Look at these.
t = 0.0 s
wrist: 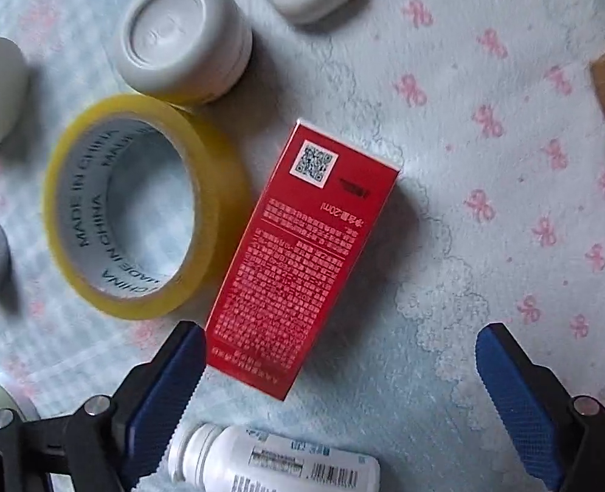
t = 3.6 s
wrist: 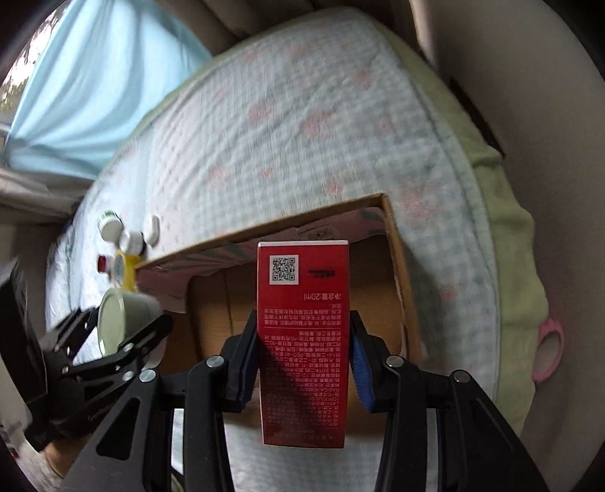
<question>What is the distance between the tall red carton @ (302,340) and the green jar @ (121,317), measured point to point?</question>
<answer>15.0 cm</answer>
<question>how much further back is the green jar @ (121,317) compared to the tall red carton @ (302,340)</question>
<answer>4.4 cm</answer>
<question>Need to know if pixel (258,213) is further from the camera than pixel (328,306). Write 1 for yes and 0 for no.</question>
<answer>1</answer>
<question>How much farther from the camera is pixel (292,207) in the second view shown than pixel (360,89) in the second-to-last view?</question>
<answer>12.0 cm</answer>
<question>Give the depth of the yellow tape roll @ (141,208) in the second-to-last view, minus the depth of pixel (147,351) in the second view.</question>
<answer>6.0 cm</answer>
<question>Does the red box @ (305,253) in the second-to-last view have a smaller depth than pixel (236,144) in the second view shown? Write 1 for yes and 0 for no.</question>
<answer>1</answer>
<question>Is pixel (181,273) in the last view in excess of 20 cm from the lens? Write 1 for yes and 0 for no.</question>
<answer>1</answer>
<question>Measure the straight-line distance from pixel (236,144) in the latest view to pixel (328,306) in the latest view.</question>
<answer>32.5 cm</answer>
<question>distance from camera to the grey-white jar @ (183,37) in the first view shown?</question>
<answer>12.1 cm</answer>
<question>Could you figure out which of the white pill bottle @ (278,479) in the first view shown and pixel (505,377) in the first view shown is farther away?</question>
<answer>the white pill bottle @ (278,479) in the first view shown</answer>
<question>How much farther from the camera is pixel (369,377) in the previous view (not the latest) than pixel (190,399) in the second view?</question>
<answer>12.6 cm</answer>
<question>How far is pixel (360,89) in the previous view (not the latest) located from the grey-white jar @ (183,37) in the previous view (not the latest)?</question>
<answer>8.1 cm</answer>
